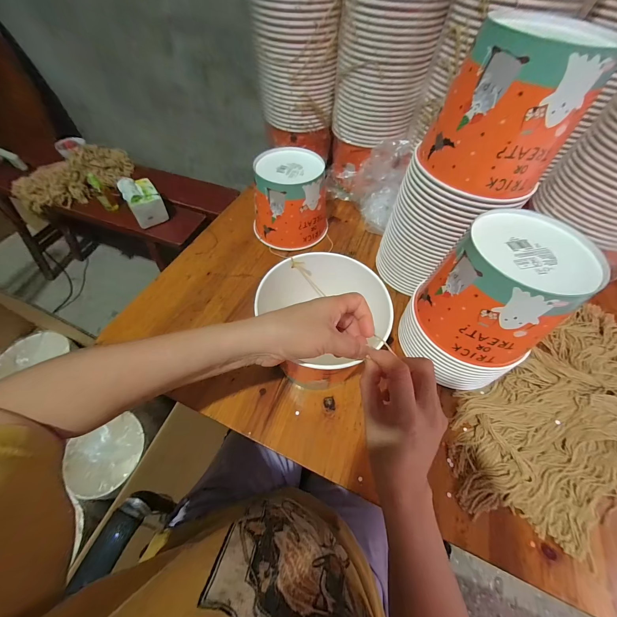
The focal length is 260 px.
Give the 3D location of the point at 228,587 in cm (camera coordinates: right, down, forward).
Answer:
(-5.8, 20.3, 19.1)

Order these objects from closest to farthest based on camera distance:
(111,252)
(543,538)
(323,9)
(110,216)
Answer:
(543,538) → (323,9) → (110,216) → (111,252)

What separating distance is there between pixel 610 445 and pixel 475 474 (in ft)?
0.536

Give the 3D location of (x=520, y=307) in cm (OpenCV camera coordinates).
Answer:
(21.0, -0.1, 26.1)

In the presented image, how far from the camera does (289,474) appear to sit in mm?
496

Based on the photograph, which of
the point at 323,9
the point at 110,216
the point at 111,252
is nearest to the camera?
the point at 323,9

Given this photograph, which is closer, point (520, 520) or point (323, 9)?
point (520, 520)

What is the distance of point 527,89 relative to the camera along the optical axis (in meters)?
0.247

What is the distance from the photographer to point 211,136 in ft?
3.518

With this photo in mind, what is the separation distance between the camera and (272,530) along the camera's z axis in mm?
266

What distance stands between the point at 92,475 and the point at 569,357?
0.909 metres

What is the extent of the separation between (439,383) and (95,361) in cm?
41.9

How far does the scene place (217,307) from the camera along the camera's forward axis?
466mm

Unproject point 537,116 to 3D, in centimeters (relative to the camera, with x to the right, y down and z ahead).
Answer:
(22.5, -18.9, 25.8)

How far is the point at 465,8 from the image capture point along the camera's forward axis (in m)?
0.365

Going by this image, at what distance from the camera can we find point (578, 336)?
0.445 m

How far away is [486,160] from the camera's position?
29.5cm

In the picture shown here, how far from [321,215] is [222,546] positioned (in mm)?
510

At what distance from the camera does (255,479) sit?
1.512ft

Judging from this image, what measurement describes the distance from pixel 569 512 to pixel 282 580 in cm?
33.3

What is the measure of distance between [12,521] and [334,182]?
666mm

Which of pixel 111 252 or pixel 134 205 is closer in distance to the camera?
pixel 134 205

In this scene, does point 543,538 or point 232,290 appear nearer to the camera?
point 543,538
